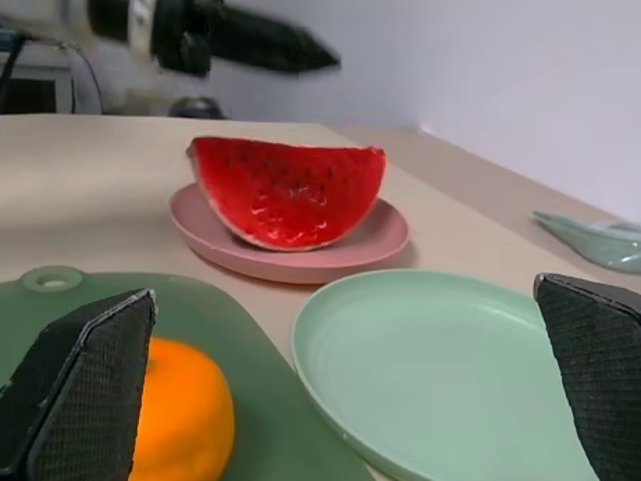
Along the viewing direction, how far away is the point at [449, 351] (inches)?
roughly 13.4 in

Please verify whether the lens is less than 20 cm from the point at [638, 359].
yes

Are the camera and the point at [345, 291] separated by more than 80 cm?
no

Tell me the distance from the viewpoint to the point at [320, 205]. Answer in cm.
roughly 45.9 cm

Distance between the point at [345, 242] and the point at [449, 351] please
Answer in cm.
roughly 16.0 cm

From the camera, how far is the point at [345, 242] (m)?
roughly 0.473 m

